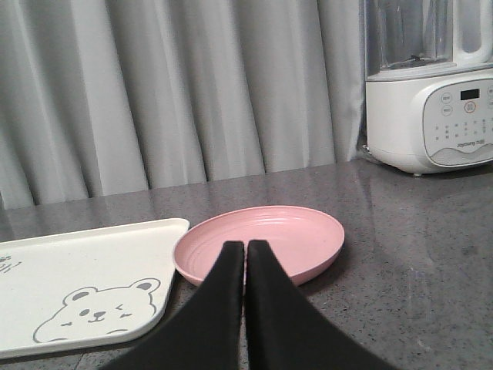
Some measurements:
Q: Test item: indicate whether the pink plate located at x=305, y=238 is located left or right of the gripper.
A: Right.
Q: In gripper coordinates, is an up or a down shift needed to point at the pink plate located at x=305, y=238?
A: Down.
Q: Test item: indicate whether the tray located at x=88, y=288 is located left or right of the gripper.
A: Left.
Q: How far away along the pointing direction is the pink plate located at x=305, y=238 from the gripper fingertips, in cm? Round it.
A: Around 30 cm.
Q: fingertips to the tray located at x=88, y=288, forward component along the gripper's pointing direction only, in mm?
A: Around 256 mm.
